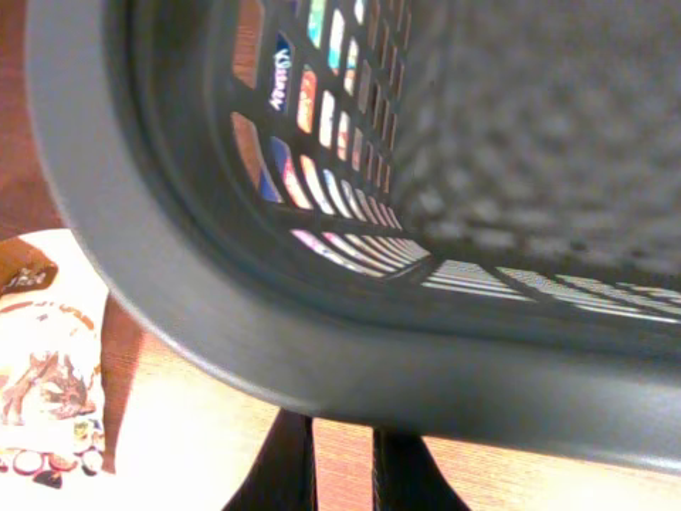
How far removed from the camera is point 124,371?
39.4 centimetres

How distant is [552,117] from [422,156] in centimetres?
9.2

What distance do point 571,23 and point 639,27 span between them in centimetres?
4.4

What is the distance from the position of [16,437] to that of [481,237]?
1.263 feet

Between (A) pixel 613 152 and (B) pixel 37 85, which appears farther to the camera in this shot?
(A) pixel 613 152

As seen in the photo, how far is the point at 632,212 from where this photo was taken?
29.1 cm

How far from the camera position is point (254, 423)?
1.200 feet

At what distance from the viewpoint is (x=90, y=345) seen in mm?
375

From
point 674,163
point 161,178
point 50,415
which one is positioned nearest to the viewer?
point 161,178

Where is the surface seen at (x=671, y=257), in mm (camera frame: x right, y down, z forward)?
(214, 1, 283)

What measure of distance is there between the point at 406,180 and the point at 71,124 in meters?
0.26

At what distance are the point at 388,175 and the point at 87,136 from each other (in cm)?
23.8

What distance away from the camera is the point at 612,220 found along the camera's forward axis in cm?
29.3

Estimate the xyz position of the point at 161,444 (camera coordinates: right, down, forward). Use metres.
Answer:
(-0.146, 0.155, 0.382)

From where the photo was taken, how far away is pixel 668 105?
0.951 ft

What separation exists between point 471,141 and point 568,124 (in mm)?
65

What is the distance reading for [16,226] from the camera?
0.43 m

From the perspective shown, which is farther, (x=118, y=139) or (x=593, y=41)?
(x=593, y=41)

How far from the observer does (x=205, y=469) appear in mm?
373

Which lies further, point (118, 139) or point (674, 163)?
point (674, 163)

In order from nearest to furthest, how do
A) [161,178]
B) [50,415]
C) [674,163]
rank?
[161,178] → [674,163] → [50,415]

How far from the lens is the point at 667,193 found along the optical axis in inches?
11.29

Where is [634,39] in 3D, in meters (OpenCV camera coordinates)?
(0.199, -0.146, 0.297)
